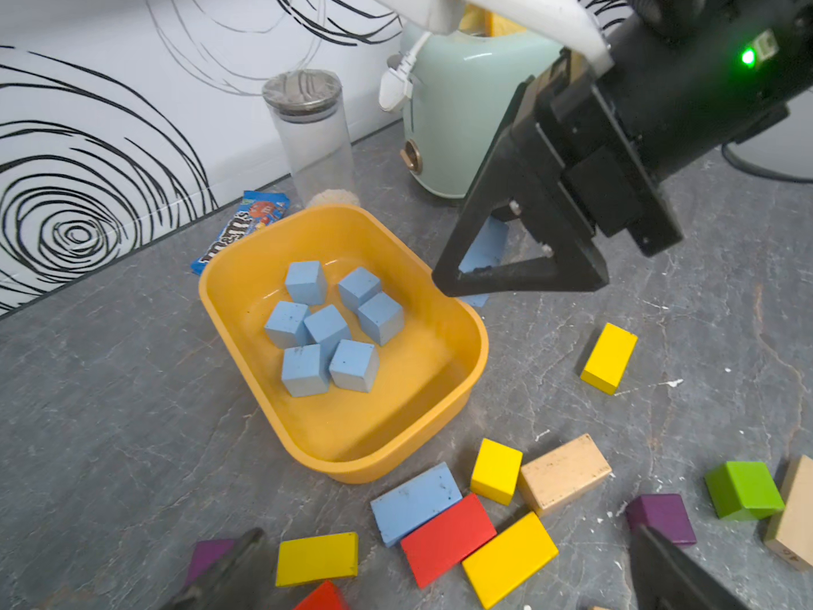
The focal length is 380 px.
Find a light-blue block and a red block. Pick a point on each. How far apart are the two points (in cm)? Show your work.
Light-blue block: at (405, 507), depth ≈ 27.0 cm
Red block: at (459, 531), depth ≈ 26.2 cm
Difference across the image ≈ 3.9 cm
Depth difference = 27.0 - 26.2 = 0.8 cm
Straight-line distance = √(difference across the image² + depth difference²) = √(3.9² + 0.8²) = 4.0 cm
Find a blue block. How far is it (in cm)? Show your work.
Position in the image: (379, 314)
Edges: (366, 301), (396, 334)
Apparent size = √((396 - 366)² + (334 - 301)²) = 45 px
True size ≈ 3.9 cm
Distance = focal length · true size / apparent size = 380 · 3.9 / 45 = 32.9 cm
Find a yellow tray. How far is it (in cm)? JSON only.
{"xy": [348, 434], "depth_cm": 31.3}
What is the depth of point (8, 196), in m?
0.381
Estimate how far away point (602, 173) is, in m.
0.126
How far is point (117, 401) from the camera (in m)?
0.332
